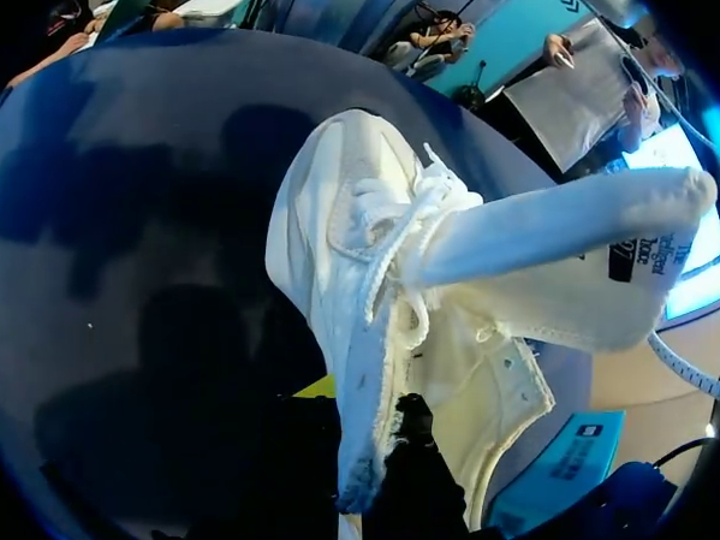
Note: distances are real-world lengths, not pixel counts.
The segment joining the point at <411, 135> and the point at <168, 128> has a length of 0.259 meters.
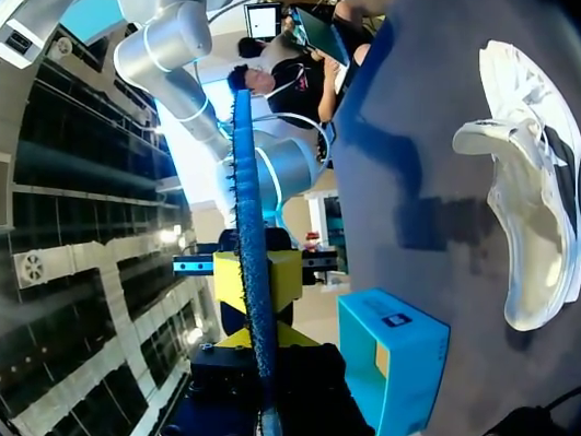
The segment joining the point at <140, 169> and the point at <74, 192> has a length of 2.129 meters.
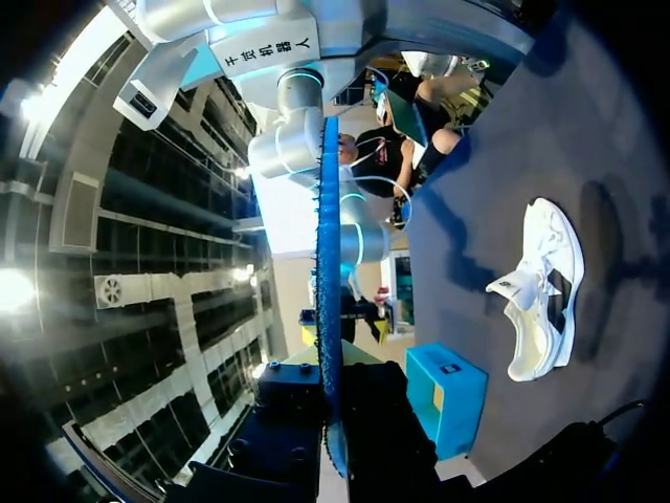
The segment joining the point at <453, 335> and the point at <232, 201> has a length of 6.652 meters.
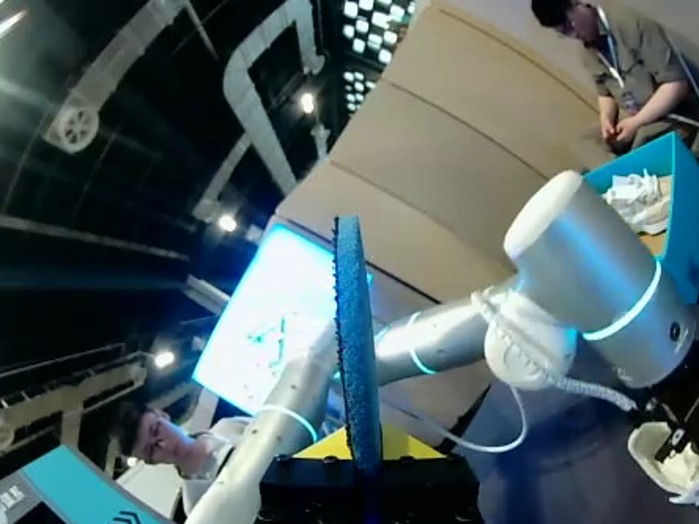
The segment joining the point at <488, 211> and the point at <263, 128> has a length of 4.869 meters.
